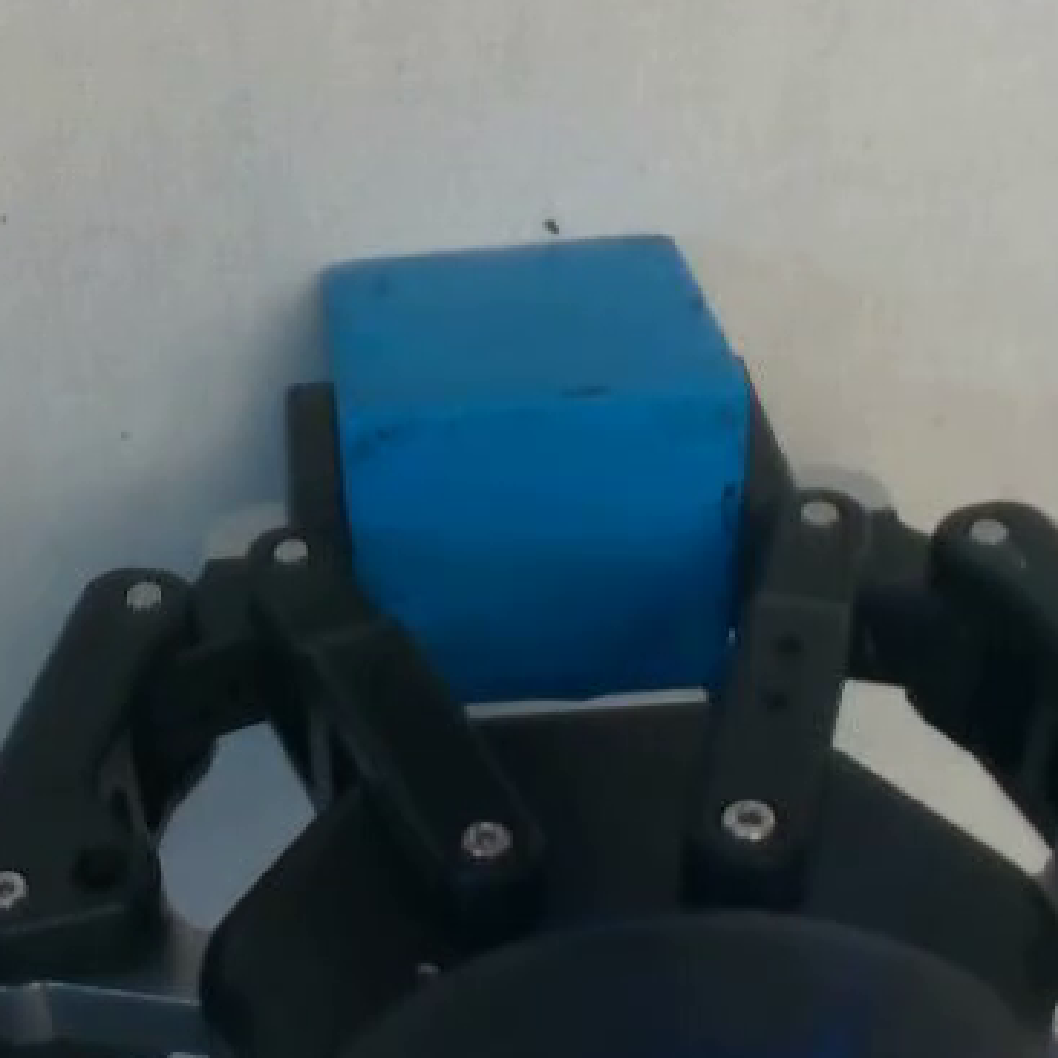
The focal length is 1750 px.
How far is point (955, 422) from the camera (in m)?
0.272
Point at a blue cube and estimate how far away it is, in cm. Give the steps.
Location: (537, 456)
Endpoints: (345, 493), (746, 453)
Size in pixels = √((746 - 345)² + (493 - 453)²) = 403 px
True size ≈ 4.5 cm
Distance = focal length × true size / size in pixels = 1750 × 4.5 / 403 = 19.5 cm
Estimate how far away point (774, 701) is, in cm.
15.0
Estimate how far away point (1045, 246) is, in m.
0.256
